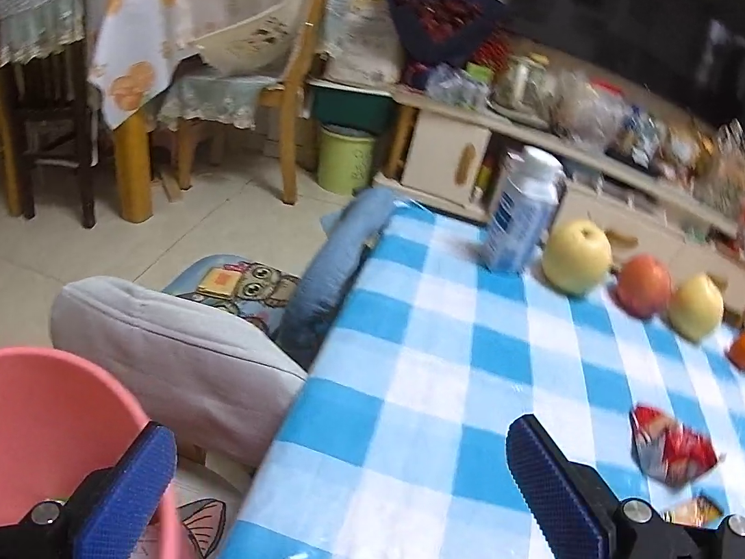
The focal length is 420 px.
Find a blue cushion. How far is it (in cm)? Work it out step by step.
Pixel: (313, 305)
Endpoints: (312, 260), (352, 282)
Size in the image = √((352 − 312)² + (282 − 260)²) = 46 px
Actual size ≈ 4.2 cm
Distance = focal length × actual size ÷ size in the image = 420 × 4.2 ÷ 46 = 38.3 cm
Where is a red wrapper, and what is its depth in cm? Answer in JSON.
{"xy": [672, 453], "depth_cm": 23.2}
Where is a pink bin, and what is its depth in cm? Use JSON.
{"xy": [5, 432], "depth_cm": 20.1}
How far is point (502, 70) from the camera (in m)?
1.247
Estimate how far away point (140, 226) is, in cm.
124.7
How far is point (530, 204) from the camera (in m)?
0.379
